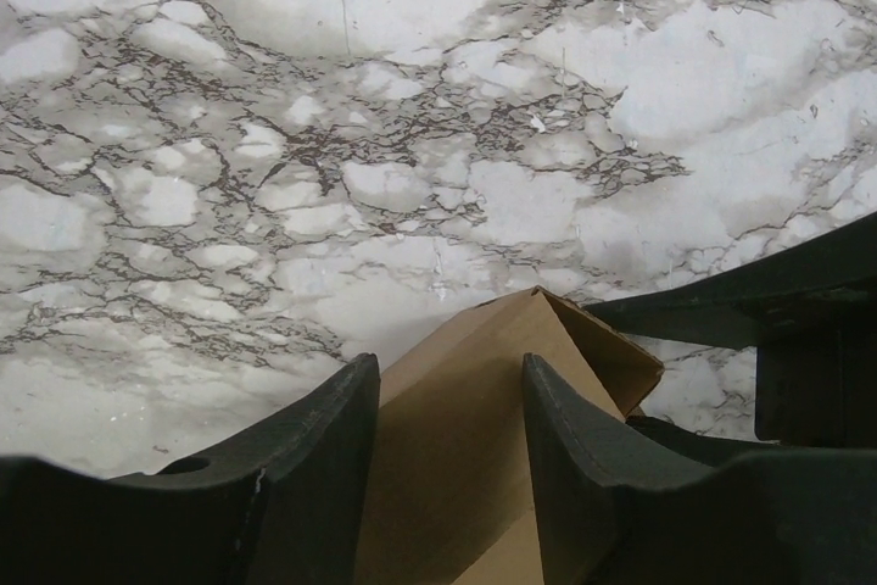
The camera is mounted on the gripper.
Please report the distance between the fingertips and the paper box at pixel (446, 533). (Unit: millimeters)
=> 46
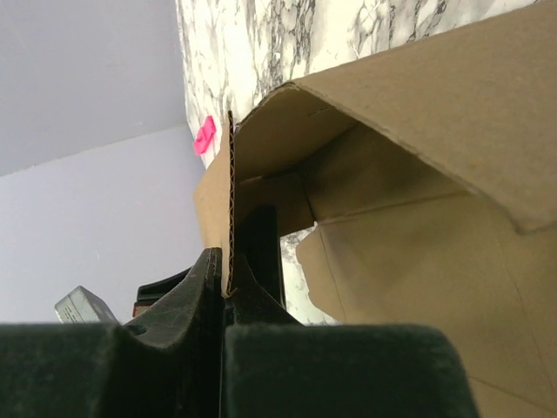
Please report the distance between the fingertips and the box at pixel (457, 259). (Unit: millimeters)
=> 106
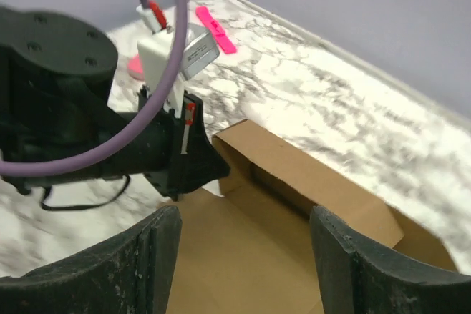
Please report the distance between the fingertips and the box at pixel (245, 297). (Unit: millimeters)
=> 218
